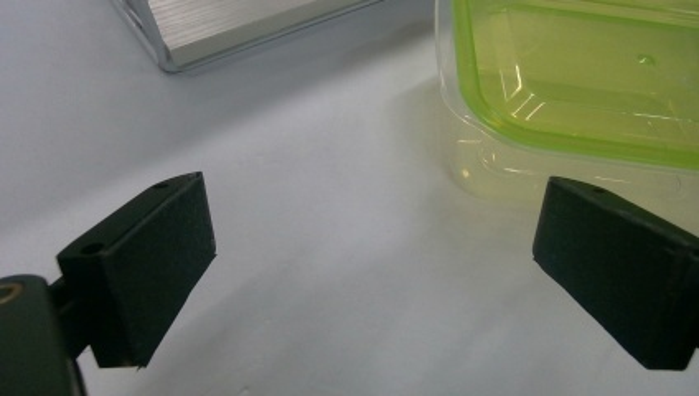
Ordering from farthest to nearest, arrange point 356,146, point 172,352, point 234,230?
point 356,146
point 234,230
point 172,352

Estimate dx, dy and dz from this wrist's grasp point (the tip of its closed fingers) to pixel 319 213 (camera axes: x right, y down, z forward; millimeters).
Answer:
(-22, 4, 32)

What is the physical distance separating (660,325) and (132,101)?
0.197 m

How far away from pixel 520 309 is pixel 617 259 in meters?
0.069

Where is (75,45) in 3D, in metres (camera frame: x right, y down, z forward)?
(-0.139, -0.077, 0.179)

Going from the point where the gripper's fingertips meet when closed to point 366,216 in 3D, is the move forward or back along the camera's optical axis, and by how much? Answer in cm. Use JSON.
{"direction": "forward", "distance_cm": 3.3}

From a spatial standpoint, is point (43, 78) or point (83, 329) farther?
point (43, 78)

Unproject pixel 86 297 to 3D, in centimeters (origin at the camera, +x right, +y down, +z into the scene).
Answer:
(-4.5, 1.7, 6.1)

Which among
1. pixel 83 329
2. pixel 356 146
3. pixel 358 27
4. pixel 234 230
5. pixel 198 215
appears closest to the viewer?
pixel 83 329

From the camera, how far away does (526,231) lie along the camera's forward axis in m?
0.149

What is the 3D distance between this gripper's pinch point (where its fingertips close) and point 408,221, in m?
0.037

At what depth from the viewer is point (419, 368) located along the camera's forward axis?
4.59 inches

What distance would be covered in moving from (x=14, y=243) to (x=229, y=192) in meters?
0.075

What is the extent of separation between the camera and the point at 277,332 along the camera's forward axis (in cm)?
11.8

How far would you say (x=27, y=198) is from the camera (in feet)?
0.442

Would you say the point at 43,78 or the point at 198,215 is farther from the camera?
the point at 43,78

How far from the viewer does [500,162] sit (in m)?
0.167

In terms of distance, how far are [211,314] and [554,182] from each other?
0.110 metres

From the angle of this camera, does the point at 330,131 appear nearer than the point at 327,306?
No

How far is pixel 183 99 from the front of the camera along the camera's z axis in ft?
0.550

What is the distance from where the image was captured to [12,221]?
130mm

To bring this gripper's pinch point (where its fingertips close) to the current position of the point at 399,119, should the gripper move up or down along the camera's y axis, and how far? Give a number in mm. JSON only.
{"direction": "up", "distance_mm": 40}

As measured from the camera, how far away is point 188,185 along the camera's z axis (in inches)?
3.33

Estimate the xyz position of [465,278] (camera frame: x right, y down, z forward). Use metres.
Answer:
(0.044, 0.030, 0.135)

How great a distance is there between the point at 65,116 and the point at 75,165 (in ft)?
0.096

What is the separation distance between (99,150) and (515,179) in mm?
181

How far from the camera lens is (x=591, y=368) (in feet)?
0.400
